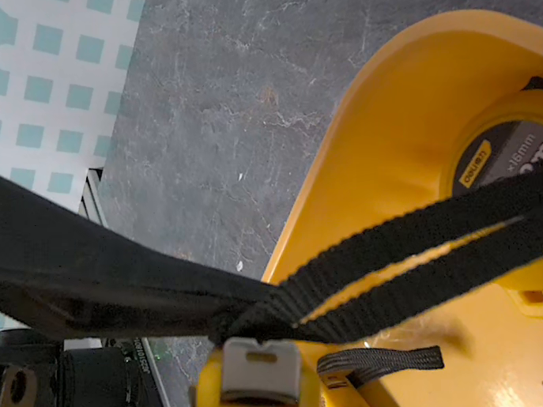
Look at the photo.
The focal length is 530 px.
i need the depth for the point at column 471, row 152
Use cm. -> roughly 18.5 cm
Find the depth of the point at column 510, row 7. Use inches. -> roughly 8.5 in
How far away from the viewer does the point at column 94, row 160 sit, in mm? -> roughly 715 mm
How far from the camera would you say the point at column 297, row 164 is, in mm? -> roughly 326 mm
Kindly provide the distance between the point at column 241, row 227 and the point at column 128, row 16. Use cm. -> roughly 38.0 cm
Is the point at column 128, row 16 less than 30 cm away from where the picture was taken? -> no
